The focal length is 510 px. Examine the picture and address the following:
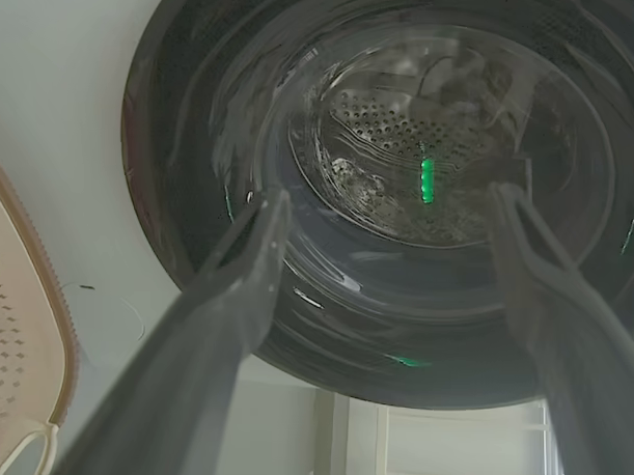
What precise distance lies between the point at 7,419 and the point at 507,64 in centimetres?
54.0

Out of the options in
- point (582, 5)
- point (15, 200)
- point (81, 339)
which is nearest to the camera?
point (582, 5)

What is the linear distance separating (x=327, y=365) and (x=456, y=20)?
365 millimetres

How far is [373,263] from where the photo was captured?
53.9 cm

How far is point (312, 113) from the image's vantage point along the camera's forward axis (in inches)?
17.56

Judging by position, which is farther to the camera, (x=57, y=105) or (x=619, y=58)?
(x=57, y=105)

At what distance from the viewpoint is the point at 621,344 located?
0.063 meters

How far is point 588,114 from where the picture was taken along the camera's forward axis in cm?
34.7

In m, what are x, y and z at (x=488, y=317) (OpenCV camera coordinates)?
(0.165, 0.078, 0.486)

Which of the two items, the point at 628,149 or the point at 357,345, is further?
the point at 357,345

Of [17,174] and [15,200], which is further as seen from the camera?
[17,174]

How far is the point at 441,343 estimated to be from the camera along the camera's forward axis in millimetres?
511

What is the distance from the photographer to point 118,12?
394mm

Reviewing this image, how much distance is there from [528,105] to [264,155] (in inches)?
8.97

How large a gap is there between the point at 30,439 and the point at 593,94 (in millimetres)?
554

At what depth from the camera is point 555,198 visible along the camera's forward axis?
42.5cm

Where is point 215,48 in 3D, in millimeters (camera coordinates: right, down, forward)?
(-73, -135, 361)

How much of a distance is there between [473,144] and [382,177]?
0.098 meters

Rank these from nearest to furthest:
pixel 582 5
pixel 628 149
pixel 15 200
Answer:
pixel 582 5 < pixel 628 149 < pixel 15 200

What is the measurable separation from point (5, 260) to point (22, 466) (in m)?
0.176

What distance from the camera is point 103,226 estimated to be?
564mm

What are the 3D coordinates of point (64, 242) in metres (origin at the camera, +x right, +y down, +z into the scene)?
(-0.270, 0.002, 0.597)

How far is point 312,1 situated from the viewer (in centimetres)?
32.5
